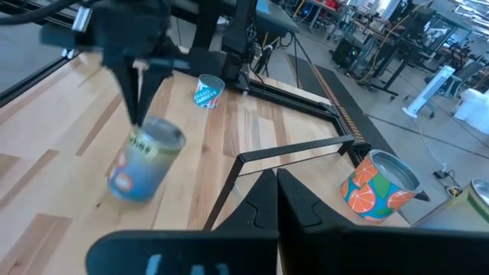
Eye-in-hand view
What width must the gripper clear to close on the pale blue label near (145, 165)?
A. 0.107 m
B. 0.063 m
B
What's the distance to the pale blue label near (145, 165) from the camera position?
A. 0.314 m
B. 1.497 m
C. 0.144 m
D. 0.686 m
A
